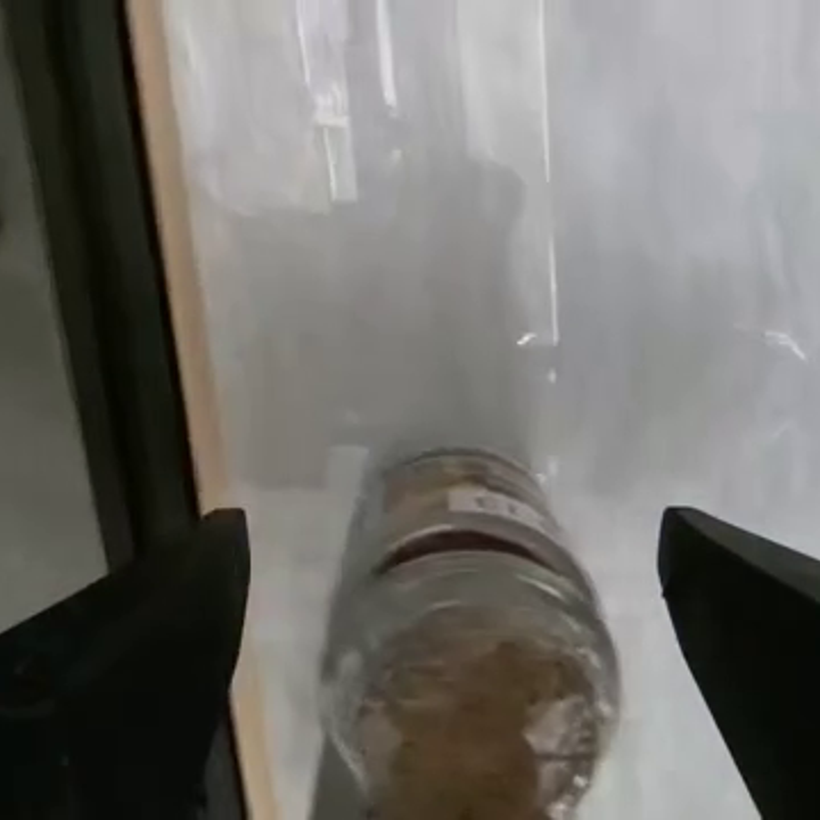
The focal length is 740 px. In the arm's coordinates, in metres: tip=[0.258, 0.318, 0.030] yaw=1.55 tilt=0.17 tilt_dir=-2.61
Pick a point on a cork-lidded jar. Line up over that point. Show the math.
Cork-lidded jar: pixel (472, 627)
Where the gripper would land: (462, 538)
Gap right in the picture ≈ 0.001 m
Gap up in the picture ≈ -0.003 m
Picture right, in the arm's axes = (cos(yaw), sin(yaw)) = (cos(1.55), sin(1.55)) = (0.021, 1.000)
Picture up, in the arm's axes = (-sin(yaw), cos(yaw)) = (-1.000, 0.021)
Move = gap right × picture right + gap up × picture up = 0.001 × (0.021, 1.000) + (-0.003) × (-1.000, 0.021) = (0.003, 0.001) m
New position = tip + move = (0.258, 0.318) + (0.003, 0.001) = (0.261, 0.319) m
Length of the move = √(0.003² + 0.001²) = 0.003 m
Lined up to begin with (within 0.02 m)? 0.003 < 0.02, so yes
